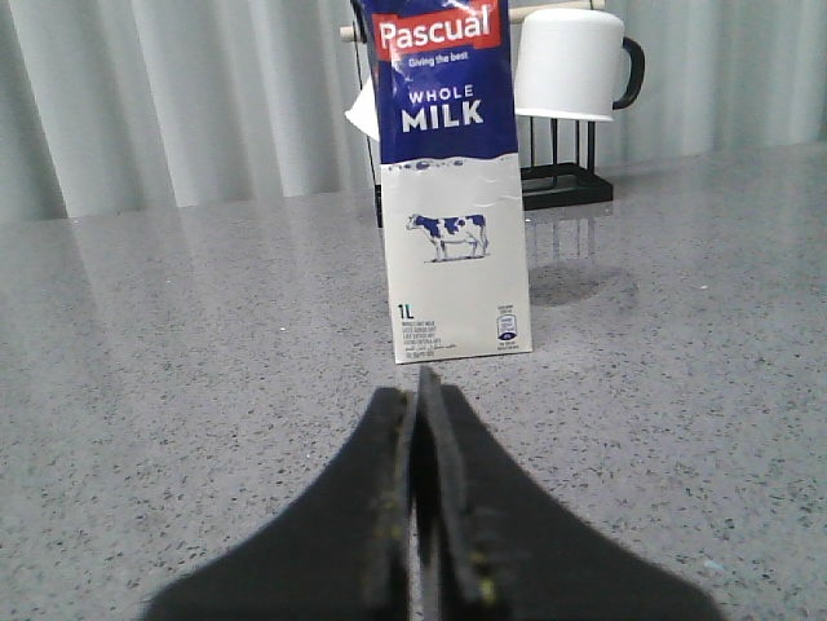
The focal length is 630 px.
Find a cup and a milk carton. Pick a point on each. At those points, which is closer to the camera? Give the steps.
Cup: at (570, 45), depth ≈ 52.4 cm
Milk carton: at (441, 52), depth ≈ 27.9 cm
Depths: 27.9 < 52.4
Closer: milk carton
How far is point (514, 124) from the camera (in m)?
0.292
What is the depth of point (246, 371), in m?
0.353
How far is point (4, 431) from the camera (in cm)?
31.9
